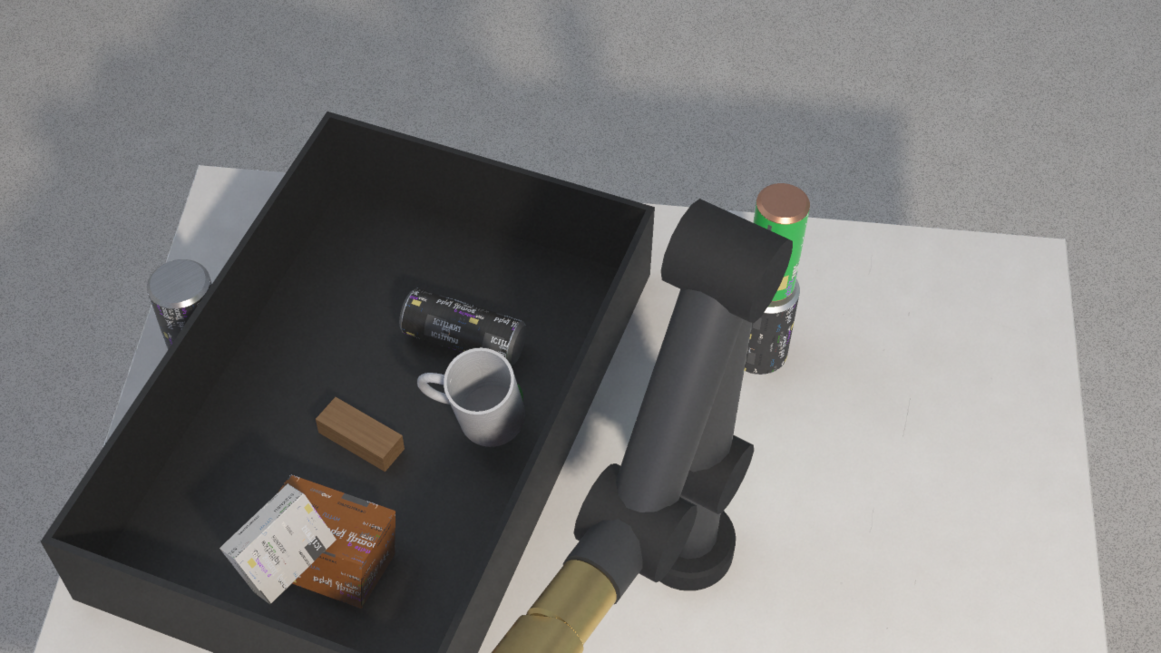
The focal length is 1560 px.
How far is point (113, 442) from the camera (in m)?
1.528
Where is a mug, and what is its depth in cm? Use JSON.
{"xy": [480, 392], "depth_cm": 165.5}
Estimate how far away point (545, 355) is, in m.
1.737
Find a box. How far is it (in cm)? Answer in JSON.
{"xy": [278, 543], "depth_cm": 145.3}
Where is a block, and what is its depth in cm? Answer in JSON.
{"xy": [360, 433], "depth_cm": 164.3}
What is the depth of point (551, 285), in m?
1.797
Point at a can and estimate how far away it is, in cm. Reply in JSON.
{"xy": [461, 325], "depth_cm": 170.0}
